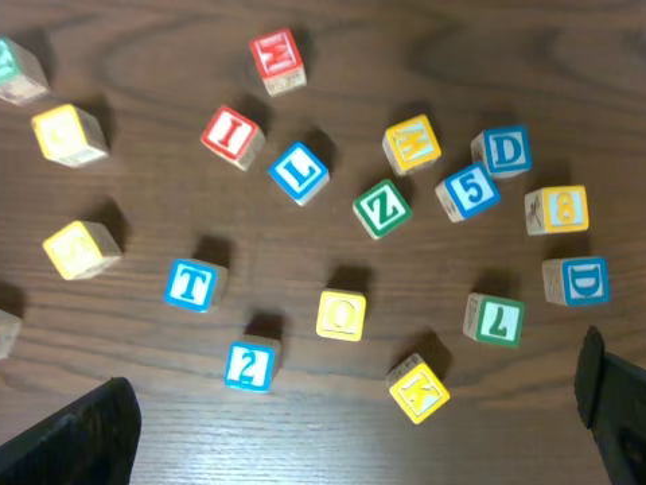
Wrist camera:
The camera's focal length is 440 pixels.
From the image, the width of the block at <417, 390> is estimated at 30 mm.
The yellow cube at <67, 128> and the block at <417, 390> are 293 mm apart.
From the viewpoint of this photo, the yellow cube at <67, 128> is 291 mm away.
